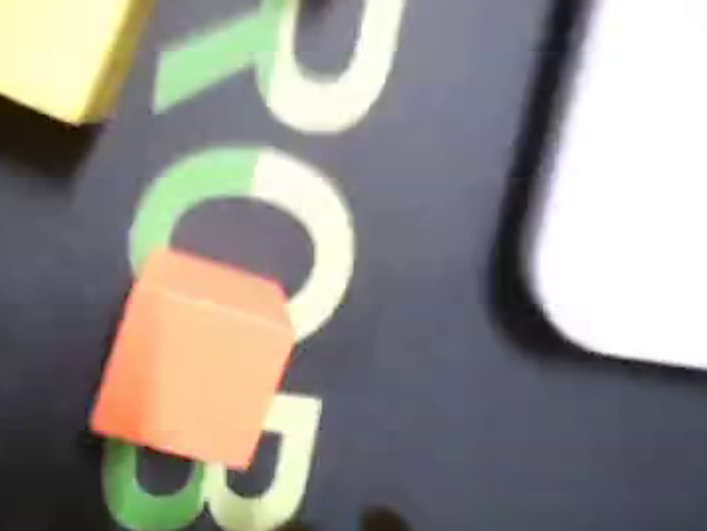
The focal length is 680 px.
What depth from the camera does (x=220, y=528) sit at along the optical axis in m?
0.136

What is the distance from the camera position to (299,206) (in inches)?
4.69

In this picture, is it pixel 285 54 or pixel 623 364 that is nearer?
pixel 285 54

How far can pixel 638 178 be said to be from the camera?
0.123 meters

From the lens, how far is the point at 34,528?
129 mm

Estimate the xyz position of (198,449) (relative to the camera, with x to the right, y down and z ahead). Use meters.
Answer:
(-0.024, 0.028, 0.104)

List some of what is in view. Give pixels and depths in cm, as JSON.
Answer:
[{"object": "orange block", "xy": [190, 362], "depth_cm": 10.1}]

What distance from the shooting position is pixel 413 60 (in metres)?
0.115

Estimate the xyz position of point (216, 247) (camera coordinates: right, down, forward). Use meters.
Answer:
(-0.024, -0.003, 0.119)

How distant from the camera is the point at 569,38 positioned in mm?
119

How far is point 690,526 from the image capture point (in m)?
0.151

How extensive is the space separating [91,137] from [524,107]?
0.240 feet

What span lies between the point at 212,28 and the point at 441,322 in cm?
6.6

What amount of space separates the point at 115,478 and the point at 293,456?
34 millimetres

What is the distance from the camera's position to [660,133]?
12.1cm

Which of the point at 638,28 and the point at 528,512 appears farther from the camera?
the point at 528,512

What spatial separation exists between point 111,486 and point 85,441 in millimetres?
11

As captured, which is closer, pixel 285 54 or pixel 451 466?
pixel 285 54
